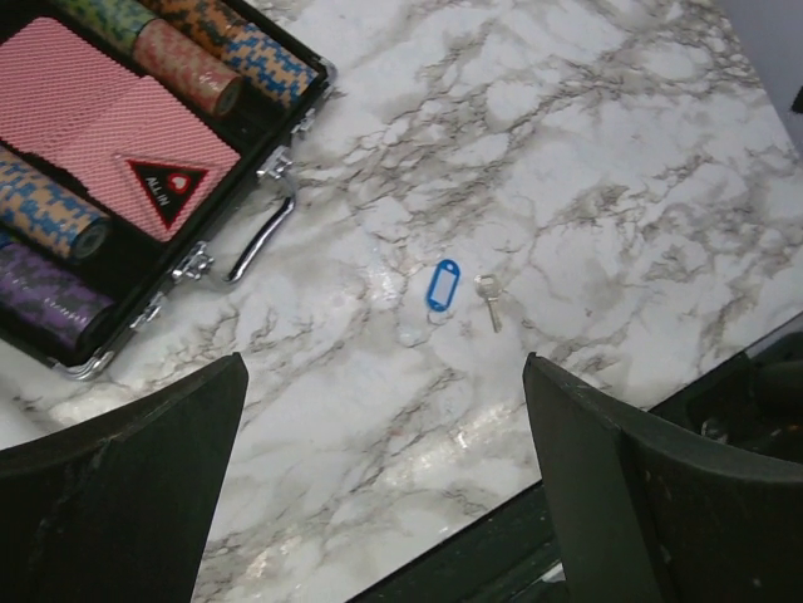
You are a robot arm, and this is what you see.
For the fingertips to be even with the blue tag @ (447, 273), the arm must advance 21.5cm.
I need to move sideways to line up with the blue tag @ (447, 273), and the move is 4.3cm right.
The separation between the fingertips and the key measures 30.4cm.
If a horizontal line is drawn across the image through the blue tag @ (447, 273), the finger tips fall below it.
